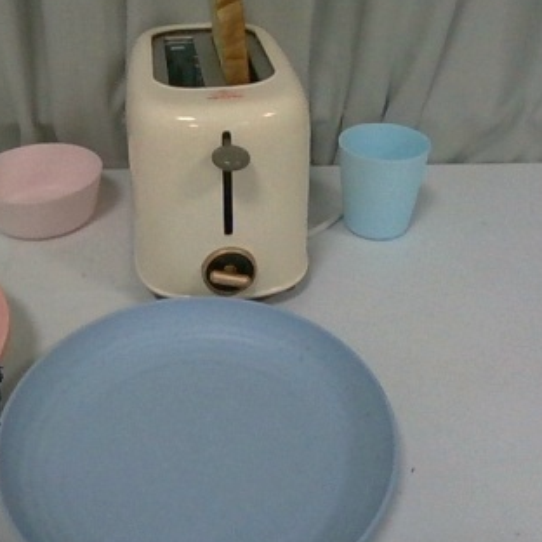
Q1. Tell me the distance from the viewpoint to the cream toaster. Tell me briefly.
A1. The depth is 0.447 meters.

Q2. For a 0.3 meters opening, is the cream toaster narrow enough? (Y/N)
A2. Y

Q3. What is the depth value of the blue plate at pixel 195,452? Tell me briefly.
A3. Approximately 0.405 meters.

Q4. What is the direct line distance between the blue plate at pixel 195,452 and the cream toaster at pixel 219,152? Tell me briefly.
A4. Roughly 0.185 meters in a straight line.

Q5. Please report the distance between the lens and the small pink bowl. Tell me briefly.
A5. It's 0.594 meters away.

